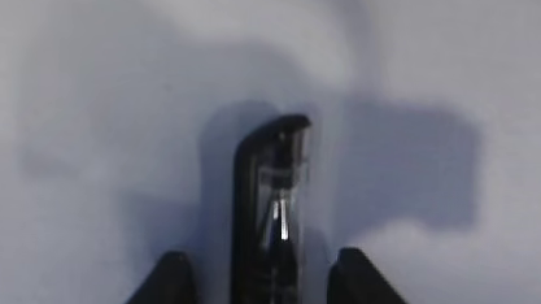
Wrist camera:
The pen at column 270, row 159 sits 0.9 inches from the gripper's fingertips.
